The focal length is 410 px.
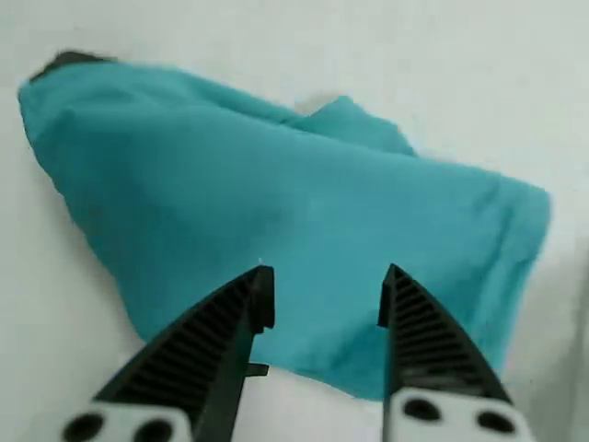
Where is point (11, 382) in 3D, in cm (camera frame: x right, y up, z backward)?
(-19.4, -11.2, -28.5)

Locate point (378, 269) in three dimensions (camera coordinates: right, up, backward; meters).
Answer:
(0.047, -0.027, -0.232)

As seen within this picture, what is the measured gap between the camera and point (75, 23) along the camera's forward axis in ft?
1.032

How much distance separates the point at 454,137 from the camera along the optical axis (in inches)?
9.52

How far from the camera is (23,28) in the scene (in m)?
0.325

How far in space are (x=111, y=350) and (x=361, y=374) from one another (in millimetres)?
162

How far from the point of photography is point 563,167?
0.228 m

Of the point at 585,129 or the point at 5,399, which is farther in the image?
the point at 5,399

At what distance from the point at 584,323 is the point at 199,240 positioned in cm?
21.0

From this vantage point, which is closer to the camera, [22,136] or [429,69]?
[429,69]

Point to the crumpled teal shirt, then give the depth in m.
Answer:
[294, 211], 0.228 m

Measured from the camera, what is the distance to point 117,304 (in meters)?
0.276

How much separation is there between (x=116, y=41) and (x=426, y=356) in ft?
1.014

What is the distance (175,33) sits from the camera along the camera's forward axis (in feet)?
0.961

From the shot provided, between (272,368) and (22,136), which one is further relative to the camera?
(22,136)

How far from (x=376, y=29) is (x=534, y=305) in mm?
185

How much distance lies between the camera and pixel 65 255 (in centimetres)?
28.7

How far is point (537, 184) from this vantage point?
0.753 feet
